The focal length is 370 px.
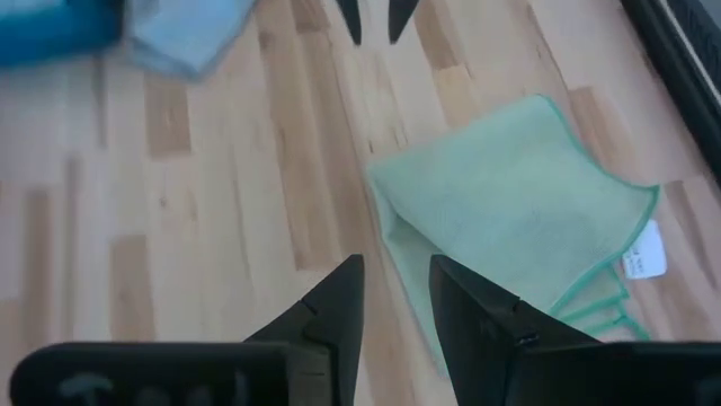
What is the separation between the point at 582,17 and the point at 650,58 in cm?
8.1

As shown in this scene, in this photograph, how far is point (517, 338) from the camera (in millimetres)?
59

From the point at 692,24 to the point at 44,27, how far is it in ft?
2.170

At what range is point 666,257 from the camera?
32.4 centimetres

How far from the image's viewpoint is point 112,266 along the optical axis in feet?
1.137

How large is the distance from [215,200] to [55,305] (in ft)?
0.572

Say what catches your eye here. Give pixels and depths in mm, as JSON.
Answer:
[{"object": "small white tag", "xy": [646, 263], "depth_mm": 322}]

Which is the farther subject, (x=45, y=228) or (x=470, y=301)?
(x=45, y=228)

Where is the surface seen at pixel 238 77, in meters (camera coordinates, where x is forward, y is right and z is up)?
(0.399, -0.135, 0.140)

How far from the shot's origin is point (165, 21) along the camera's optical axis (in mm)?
392

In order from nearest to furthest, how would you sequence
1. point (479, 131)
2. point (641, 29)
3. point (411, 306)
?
1. point (411, 306)
2. point (479, 131)
3. point (641, 29)

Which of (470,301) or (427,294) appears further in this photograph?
(427,294)

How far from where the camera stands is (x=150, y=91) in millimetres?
399

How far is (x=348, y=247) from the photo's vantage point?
1.119 ft

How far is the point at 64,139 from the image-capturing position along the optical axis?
0.388m

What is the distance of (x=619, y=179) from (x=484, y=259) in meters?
0.155

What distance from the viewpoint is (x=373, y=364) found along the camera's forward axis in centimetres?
31.2

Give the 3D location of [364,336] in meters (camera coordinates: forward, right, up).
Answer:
(0.319, 0.003, -0.115)
